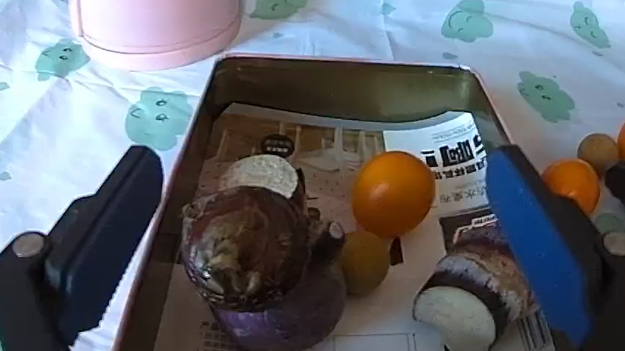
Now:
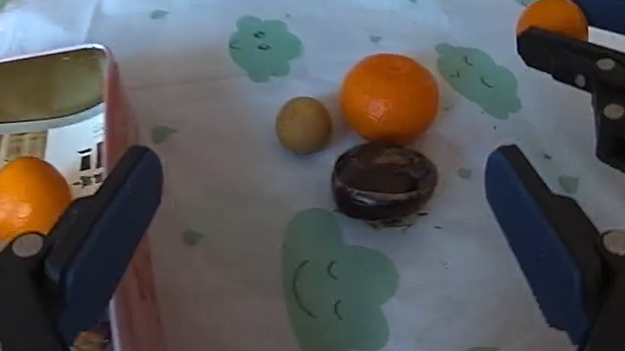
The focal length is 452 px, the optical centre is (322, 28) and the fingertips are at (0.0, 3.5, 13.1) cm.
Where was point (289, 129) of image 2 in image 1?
[596, 153]
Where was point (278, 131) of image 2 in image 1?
[582, 156]
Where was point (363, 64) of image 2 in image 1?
out of view
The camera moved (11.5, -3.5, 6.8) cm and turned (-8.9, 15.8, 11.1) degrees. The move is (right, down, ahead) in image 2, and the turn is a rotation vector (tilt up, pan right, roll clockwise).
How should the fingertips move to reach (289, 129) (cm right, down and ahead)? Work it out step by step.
Match in image 1: (596, 153)
Lens distortion: too large to triangulate
Depth by eye ≈ 19.8 cm
Right of the camera = (x - centre x) × depth / focal length = (289 - 322) × 19.8 / 452 = -1.4 cm
Down from the camera = (y - centre y) × depth / focal length = (129 - 28) × 19.8 / 452 = 4.4 cm
From the fingertips = (right, down, depth) - fingertips = (-1.4, 4.4, 19.8) - (0.0, 3.5, 13.1) = (-1.4, 0.9, 6.7) cm
Between the fingers? no
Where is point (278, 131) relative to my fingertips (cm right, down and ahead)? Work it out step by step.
Match in image 1: (582, 156)
Lens distortion: too large to triangulate
Depth by eye ≈ 20.2 cm
Right of the camera = (x - centre x) × depth / focal length = (278 - 322) × 20.2 / 452 = -2.0 cm
Down from the camera = (y - centre y) × depth / focal length = (131 - 28) × 20.2 / 452 = 4.6 cm
From the fingertips = (right, down, depth) - fingertips = (-2.0, 4.6, 20.2) - (0.0, 3.5, 13.1) = (-2.0, 1.1, 7.1) cm
Between the fingers? no
